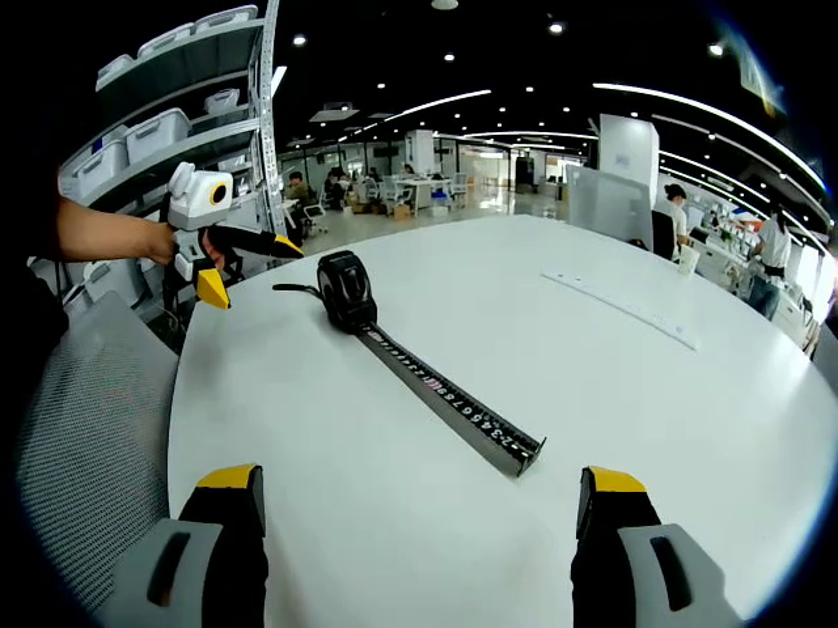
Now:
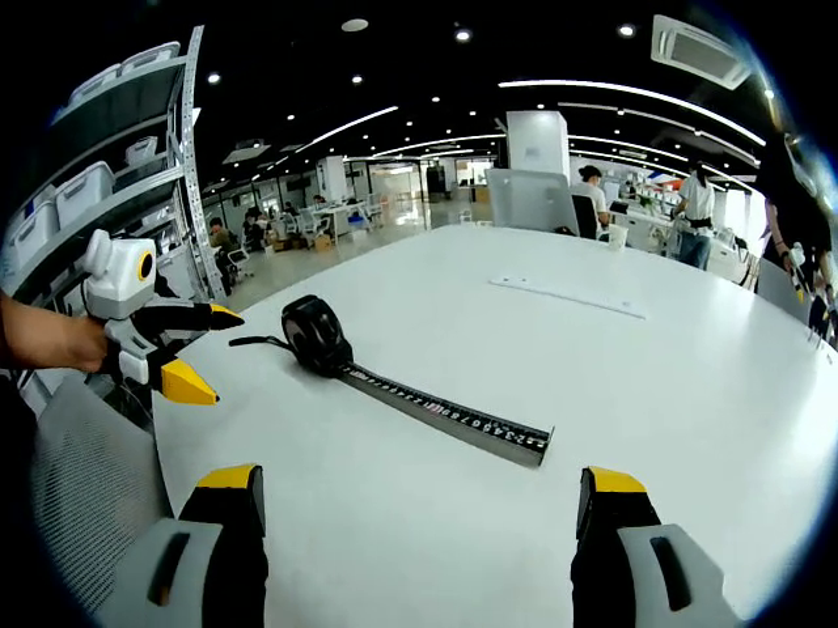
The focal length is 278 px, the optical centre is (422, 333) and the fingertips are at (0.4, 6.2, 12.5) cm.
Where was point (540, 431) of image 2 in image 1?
[531, 438]
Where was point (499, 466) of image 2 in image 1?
[476, 464]
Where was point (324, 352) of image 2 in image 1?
[347, 307]
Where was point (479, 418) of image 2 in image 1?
[473, 406]
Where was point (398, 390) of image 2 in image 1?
[406, 358]
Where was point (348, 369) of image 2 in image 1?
[368, 329]
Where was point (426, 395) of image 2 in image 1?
[429, 369]
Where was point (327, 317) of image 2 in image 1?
[356, 273]
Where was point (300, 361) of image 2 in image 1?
[328, 313]
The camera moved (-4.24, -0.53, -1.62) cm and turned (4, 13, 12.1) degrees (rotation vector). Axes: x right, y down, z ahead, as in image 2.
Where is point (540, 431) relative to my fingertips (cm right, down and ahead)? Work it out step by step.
Match in image 1: (531, 438)
Lens distortion: noticeable, but triangulation still works here
With the camera's turn undone = (531, 438) rotated by (-4, -13, -12.1) degrees = (486, 435)
Shift in x = 486 − 540 = -54 px
Pixels from centre = 486 − 422 = 64 px
Depth = (focal length × move right − pixels from centre × move ahead) ÷ shift = (278 × (-4.24) − 64 × (-1.62)) ÷ (-54) = (-1178.72 − (-103.68)) ÷ (-54) = -1075.04 ÷ (-54) = 19.9 cm
Right of the camera ≈ 9.5 cm
Down from the camera ≈ 7.9 cm
Offset = (right, down, depth) − fingertips = (9.5, 7.9, 19.9) − (0.4, 6.2, 12.5) = (9.1, 1.7, 7.4) cm
Is that point where the fingertips would close? no
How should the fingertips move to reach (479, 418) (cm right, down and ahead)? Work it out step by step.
Match in image 1: (473, 406)
Lens distortion: small
With the camera's turn undone = (473, 406) rotated by (-4, -13, -12.1) degrees = (426, 419)
Shift in x = 426 − 479 = -53 px
Pixels from centre = 426 − 422 = 4 px
Depth = (focal length × move right − pixels from centre × move ahead) ÷ shift = (278 × (-4.24) − 4 × (-1.62)) ÷ (-53) = (-1178.72 − (-6.48)) ÷ (-53) = -1172.24 ÷ (-53) = 22.1 cm
Right of the camera ≈ 4.8 cm
Down from the camera ≈ 7.1 cm
Offset = (right, down, depth) − fingertips = (4.8, 7.1, 22.1) − (0.4, 6.2, 12.5) = (4.4, 0.9, 9.6) cm
Is that point where the fingertips would close? no
